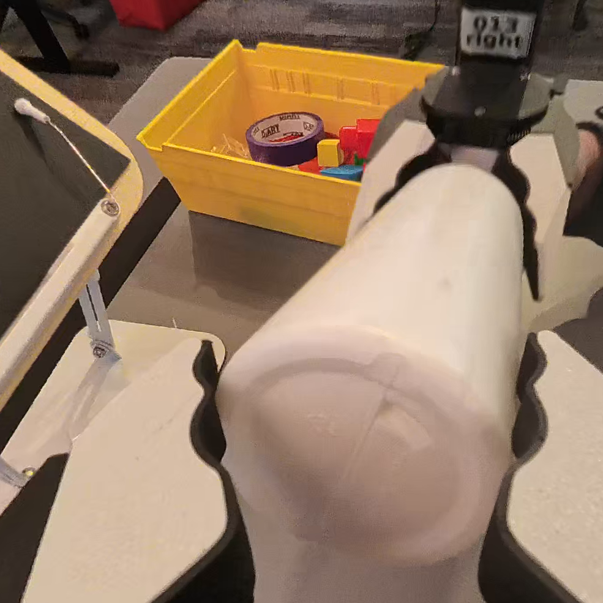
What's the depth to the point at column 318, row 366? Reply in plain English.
Roughly 10.0 cm from the viewpoint.

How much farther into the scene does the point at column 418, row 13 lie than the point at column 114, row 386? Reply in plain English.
The point at column 418, row 13 is farther by 194.4 cm.

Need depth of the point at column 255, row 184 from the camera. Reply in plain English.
Its depth is about 54.9 cm.

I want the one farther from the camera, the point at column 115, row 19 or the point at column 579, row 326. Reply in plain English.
The point at column 115, row 19 is the more distant one.

